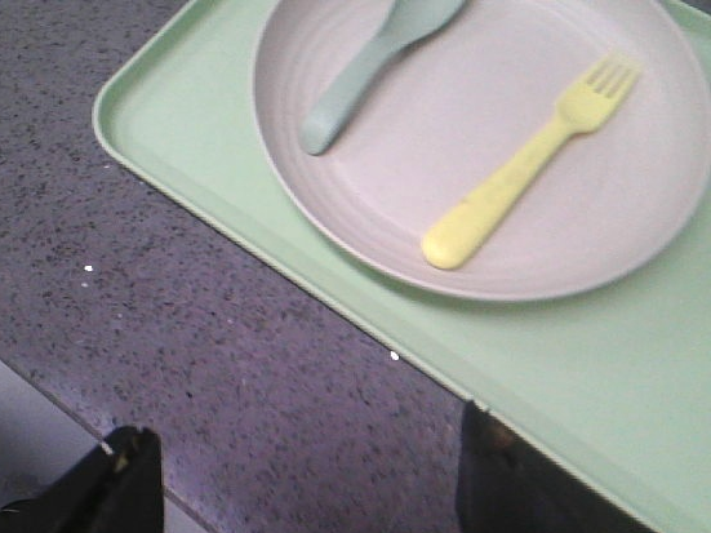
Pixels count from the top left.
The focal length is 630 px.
Input: If someone behind the camera can't find the fork @ (589, 102), should I say check to the right or left of the pale green spoon @ (410, 20)?
Output: Right.
Input: If the arm slides the pale green spoon @ (410, 20) to the left in the image, does that move it away from or toward the fork @ (589, 102)?
Output: Away from.
